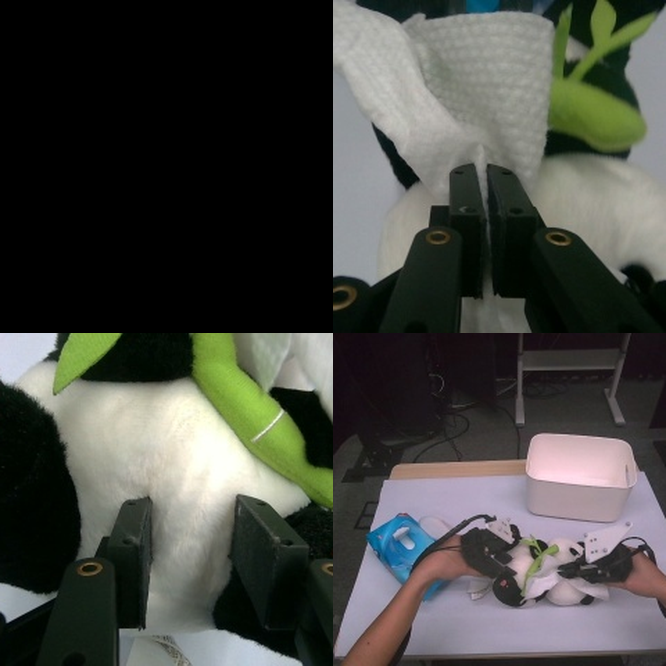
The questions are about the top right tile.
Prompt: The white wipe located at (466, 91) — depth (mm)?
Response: 100 mm.

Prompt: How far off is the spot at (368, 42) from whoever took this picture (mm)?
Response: 93 mm.

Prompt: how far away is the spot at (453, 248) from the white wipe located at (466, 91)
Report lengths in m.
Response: 0.055 m.

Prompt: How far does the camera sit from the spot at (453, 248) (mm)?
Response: 65 mm.

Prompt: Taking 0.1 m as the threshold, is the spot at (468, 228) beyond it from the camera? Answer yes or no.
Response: No.

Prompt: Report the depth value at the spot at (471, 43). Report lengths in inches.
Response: 3.7 in.

